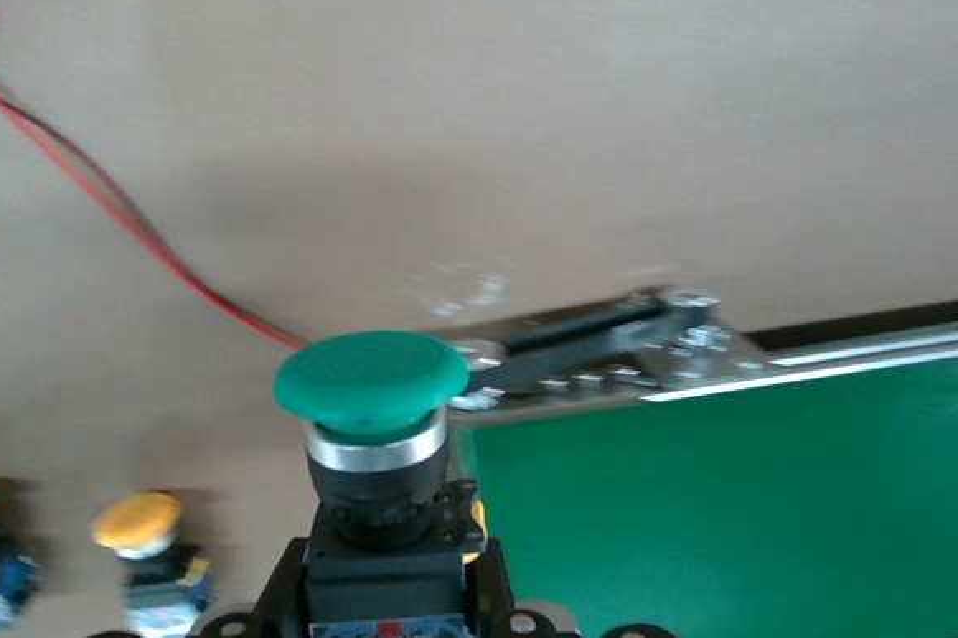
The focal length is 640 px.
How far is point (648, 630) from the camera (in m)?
0.11
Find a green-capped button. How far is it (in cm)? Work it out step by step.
Location: (373, 383)
Endpoints: (274, 386), (464, 386)
Size in the image = 464 - 274 = 190 px
Physical size ≈ 3.8 cm
Distance = focal length · physical size / size in the image = 640 · 3.8 / 190 = 12.8 cm
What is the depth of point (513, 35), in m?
0.27
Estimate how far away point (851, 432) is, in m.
0.26
